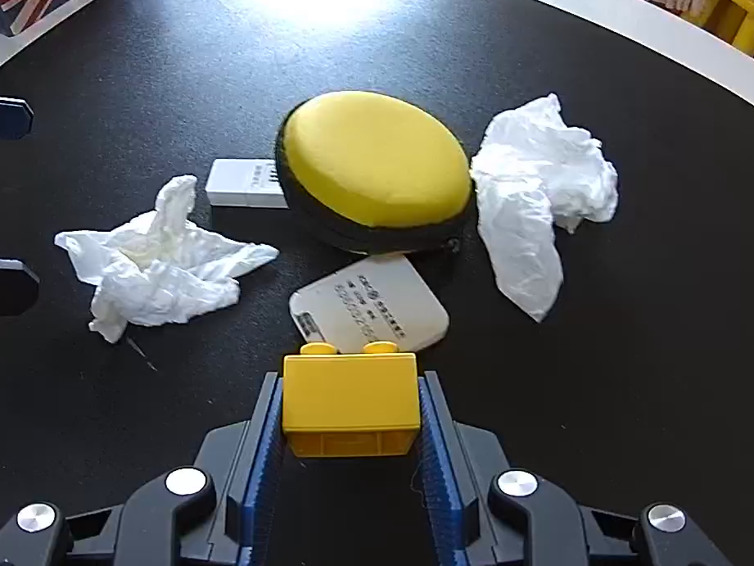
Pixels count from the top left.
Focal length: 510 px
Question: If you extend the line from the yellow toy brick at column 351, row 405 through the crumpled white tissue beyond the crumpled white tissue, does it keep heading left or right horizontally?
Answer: Left.

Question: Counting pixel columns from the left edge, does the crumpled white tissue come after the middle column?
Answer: No.

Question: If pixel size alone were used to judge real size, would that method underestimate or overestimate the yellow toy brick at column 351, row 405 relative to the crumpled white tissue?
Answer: Overestimate.

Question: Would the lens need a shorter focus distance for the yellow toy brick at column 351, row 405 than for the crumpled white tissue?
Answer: Yes.

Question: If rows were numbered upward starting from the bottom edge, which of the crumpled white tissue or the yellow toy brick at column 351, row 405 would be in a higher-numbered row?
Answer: The crumpled white tissue.

